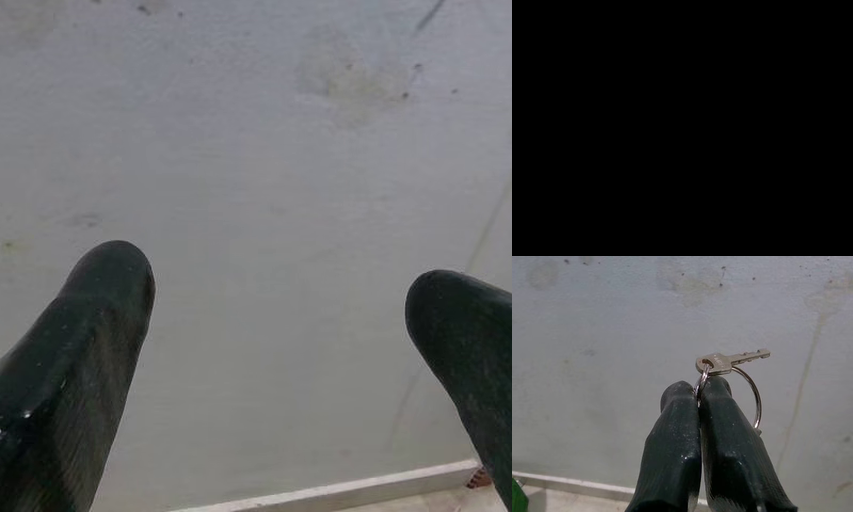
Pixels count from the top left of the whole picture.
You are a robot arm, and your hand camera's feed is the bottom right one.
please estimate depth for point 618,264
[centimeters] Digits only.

38.7

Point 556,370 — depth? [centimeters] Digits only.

56.0

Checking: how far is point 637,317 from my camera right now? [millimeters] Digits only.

432

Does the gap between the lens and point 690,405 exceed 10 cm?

no

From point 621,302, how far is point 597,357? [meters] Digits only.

0.151

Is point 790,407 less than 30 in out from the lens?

yes

